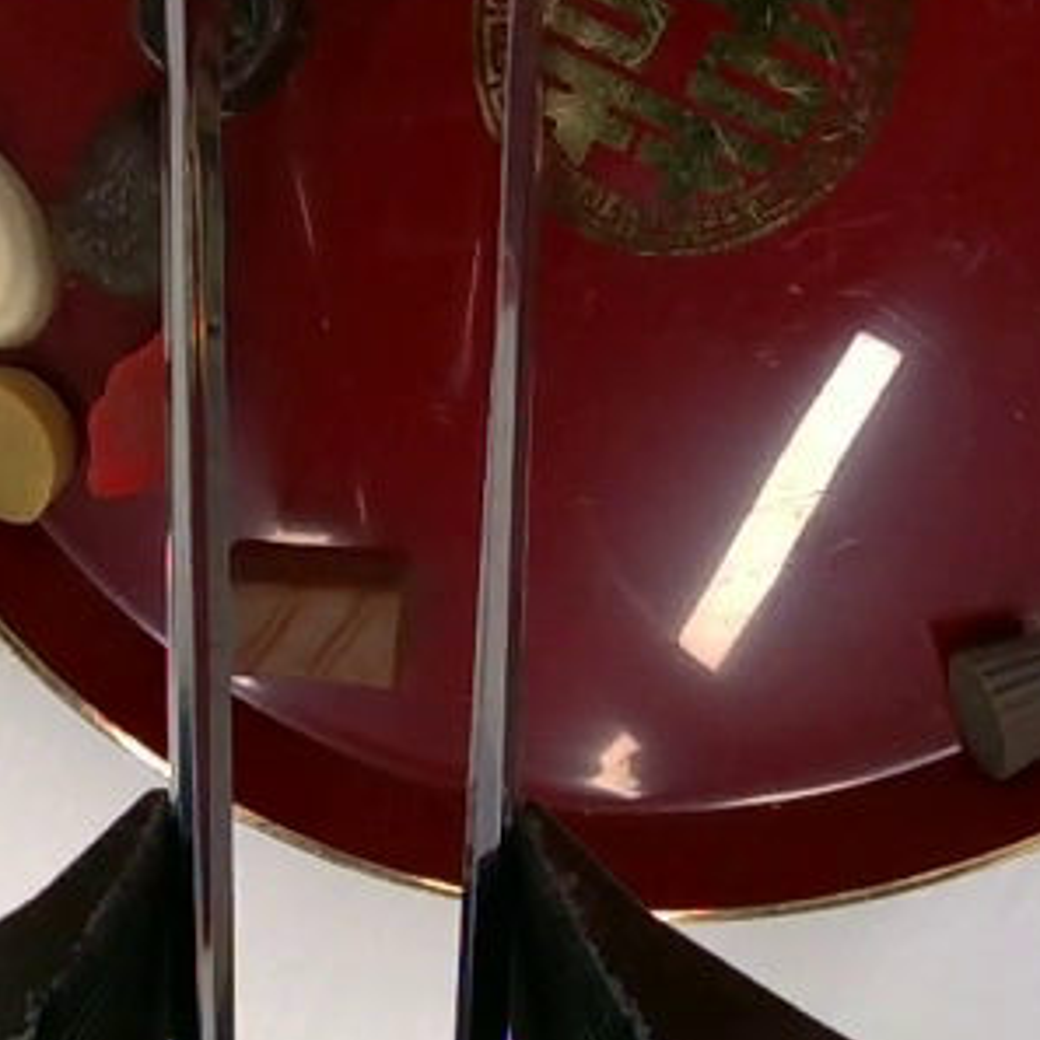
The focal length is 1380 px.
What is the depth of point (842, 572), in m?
0.252
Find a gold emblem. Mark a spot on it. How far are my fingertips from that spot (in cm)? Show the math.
Where the fingertips would meet: at (340, 840), depth: about 14.9 cm
Gold emblem: at (723, 47), depth: about 22.2 cm
Forward = object depth - fingertip depth = 22.2 - 14.9 = 7.3 cm
Right of the fingertips: about 6.1 cm
Down from the fingertips: about -12.0 cm
Straight-line distance = sqrt(forward^2 + right^2 + down^2) = sqrt(7.3^2 + 6.1^2 + (-12.0)^2) = 15.3 cm
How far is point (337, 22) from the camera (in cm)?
22.3
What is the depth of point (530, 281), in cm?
23.3
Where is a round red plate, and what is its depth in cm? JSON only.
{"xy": [971, 246], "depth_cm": 23.2}
